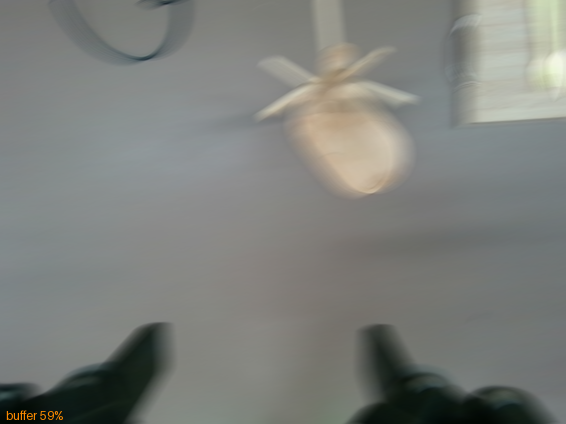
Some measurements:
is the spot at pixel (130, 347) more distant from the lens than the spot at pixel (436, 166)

No.

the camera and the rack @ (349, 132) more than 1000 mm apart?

No.

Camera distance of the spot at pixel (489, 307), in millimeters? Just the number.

646

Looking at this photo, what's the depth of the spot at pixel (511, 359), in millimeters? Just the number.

659

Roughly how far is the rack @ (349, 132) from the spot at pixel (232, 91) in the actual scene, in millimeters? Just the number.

220

